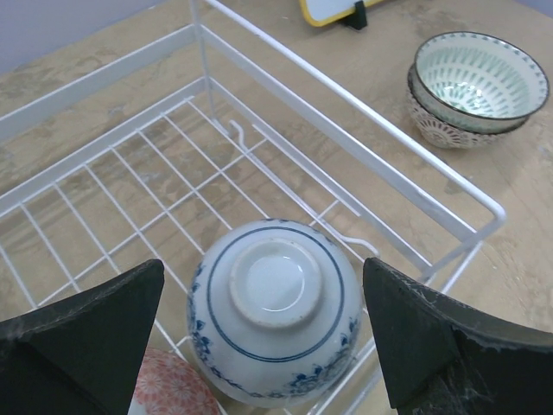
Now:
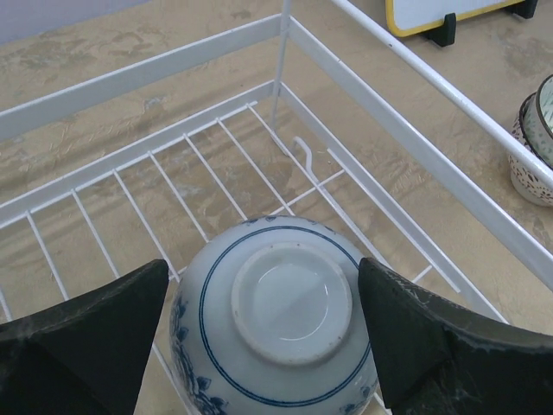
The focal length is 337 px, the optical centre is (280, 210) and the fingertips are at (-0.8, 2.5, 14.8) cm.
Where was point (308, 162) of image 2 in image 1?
[240, 137]
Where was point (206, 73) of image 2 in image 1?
[158, 81]
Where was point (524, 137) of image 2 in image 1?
[414, 97]
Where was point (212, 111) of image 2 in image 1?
[156, 107]
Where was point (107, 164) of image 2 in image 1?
[78, 159]
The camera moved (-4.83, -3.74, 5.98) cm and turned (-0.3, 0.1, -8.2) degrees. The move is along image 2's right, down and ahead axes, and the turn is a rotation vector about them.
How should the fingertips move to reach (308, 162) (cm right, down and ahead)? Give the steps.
Match in image 1: (240, 137)
Lens distortion: small
With the camera's turn undone = (240, 137) rotated by (0.3, -0.1, 8.2) degrees = (250, 130)
Shift in x = 250 - 308 = -58 px
Pixels from centre = 250 - 280 = -30 px
Depth = (focal length · move right - pixels from centre · move ahead) / shift = (337 · (-4.83) - (-30) · 5.98) / (-58) = (-1627.71 - (-179.4)) / (-58) = -1448.31 / (-58) = 25.0 cm
Right of the camera = (x - centre x) · depth / focal length = (308 - 280) · 25.0 / 337 = 2.1 cm
Down from the camera = (y - centre y) · depth / focal length = (162 - 210) · 25.0 / 337 = -3.6 cm
From the fingertips = (right, down, depth) - fingertips = (2.1, -3.6, 25.0) - (-0.8, 2.5, 14.8) = (2.9, -6.1, 10.2) cm
If I closed now, would that point be between the fingertips? no
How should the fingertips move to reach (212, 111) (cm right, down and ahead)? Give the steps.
Match in image 1: (156, 107)
Lens distortion: small
With the camera's turn undone = (156, 107) rotated by (0.3, -0.1, 8.2) degrees = (171, 88)
Shift in x = 171 - 212 = -41 px
Pixels from centre = 171 - 280 = -109 px
Depth = (focal length · move right - pixels from centre · move ahead) / shift = (337 · (-4.83) - (-109) · 5.98) / (-41) = (-1627.71 - (-651.82)) / (-41) = -975.89 / (-41) = 23.8 cm
Right of the camera = (x - centre x) · depth / focal length = (212 - 280) · 23.8 / 337 = -4.8 cm
Down from the camera = (y - centre y) · depth / focal length = (111 - 210) · 23.8 / 337 = -7.0 cm
From the fingertips = (right, down, depth) - fingertips = (-4.8, -7.0, 23.8) - (-0.8, 2.5, 14.8) = (-4.0, -9.5, 9.0) cm
If I closed now, would that point be between the fingertips? no
